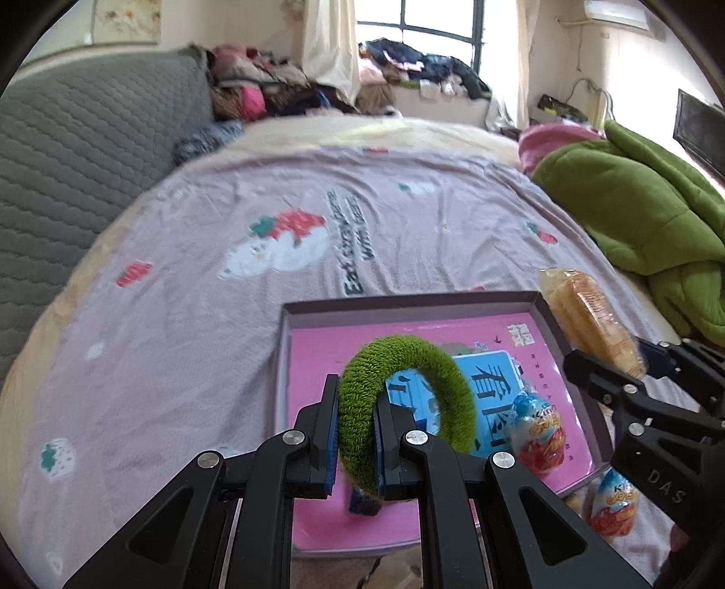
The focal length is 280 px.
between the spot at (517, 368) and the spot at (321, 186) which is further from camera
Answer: the spot at (321, 186)
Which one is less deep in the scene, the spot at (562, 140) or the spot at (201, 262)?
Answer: the spot at (201, 262)
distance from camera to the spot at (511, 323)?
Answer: 290 millimetres
